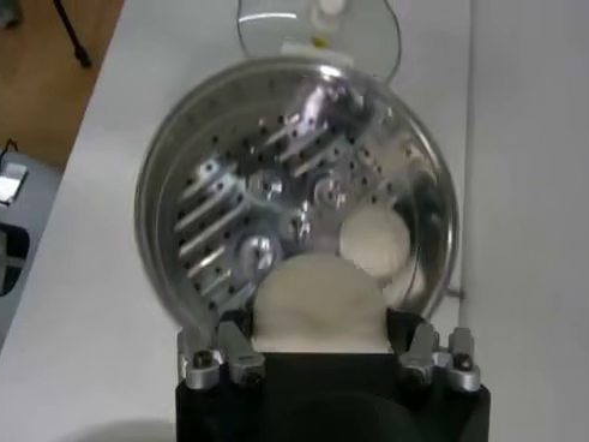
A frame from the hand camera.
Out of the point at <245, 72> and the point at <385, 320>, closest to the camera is the point at <385, 320>.
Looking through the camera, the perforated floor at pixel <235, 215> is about 41.3 centimetres away.
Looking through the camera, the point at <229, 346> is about 16.1 centimetres away.
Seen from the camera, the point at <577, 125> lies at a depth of 43.8 centimetres.
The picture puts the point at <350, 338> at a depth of 20.9 centimetres.
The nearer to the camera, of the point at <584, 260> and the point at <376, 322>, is the point at <376, 322>.
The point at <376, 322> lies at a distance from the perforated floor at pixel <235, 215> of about 23.2 centimetres.
